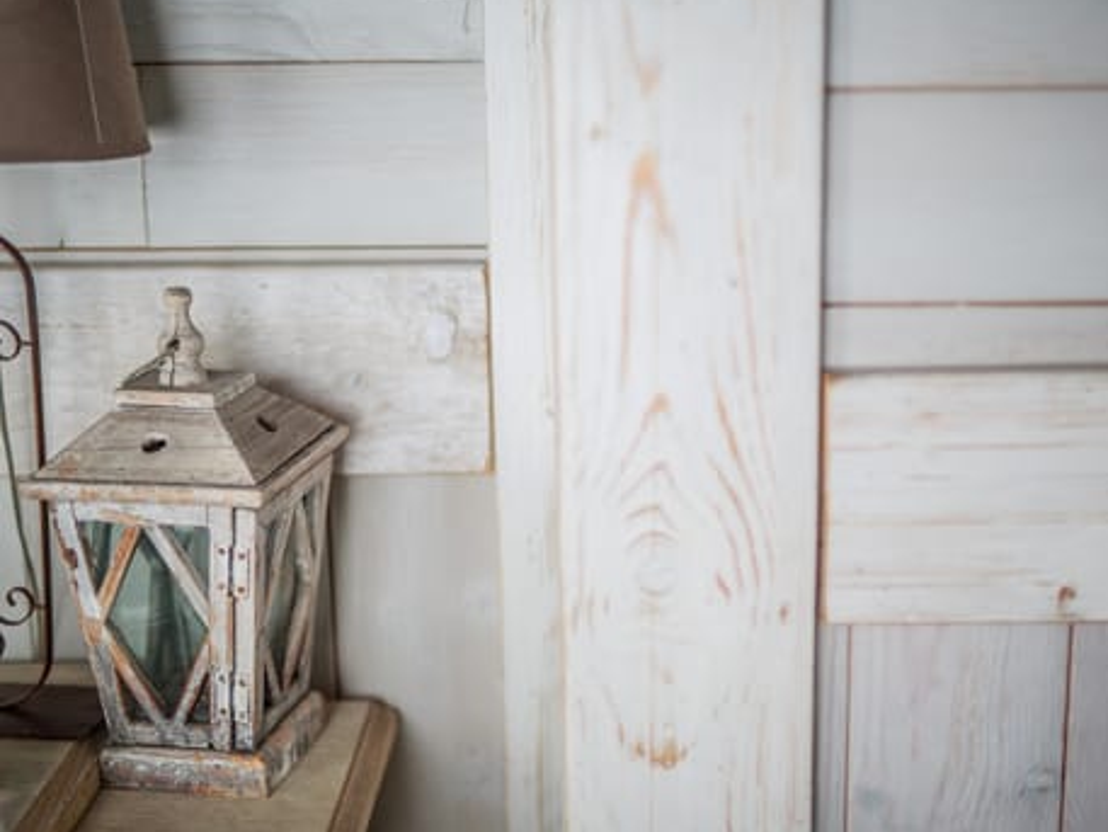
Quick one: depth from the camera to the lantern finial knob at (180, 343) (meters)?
1.415 meters
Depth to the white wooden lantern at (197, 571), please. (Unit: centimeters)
140.0 centimeters
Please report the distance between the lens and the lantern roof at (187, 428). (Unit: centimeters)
139.4 centimeters
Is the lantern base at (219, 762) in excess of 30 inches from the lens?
yes
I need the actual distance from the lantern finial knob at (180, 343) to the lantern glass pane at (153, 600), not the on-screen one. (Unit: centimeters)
17.6 centimeters
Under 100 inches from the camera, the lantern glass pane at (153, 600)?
yes
